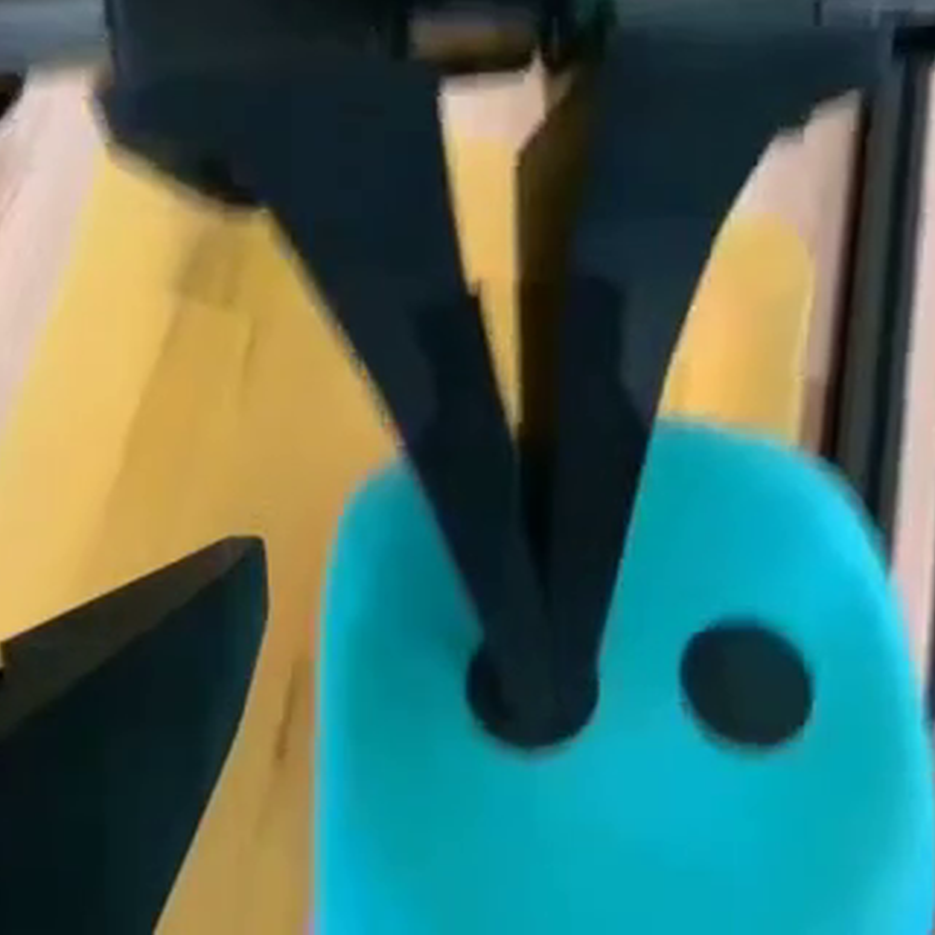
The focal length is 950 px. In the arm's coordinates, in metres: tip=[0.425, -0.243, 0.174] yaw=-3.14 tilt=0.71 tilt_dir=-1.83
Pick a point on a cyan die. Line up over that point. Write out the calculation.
Cyan die: pixel (610, 674)
Spot straight below the gripper: (596, 585)
Gap right in the picture ~ 0.006 m
Gap up in the picture ~ -0.010 m
Picture right, in the arm's axes = (cos(yaw), sin(yaw)) = (cos(-3.14), sin(-3.14)) = (-1.000, -0.002)
Picture up, in the arm's axes = (-sin(yaw), cos(yaw)) = (0.002, -1.000)
Move = gap right * picture right + gap up * picture up = 0.006 * (-1.000, -0.002) + (-0.010) * (0.002, -1.000) = (-0.006, 0.010) m
Goal = tip + move = (0.425, -0.243) + (-0.006, 0.010) = (0.419, -0.233) m
Distance to move = sqrt((-0.006)**2 + 0.010**2) = 0.012 m
Already lined up (within 0.02 m)? 0.012 < 0.02, so yes
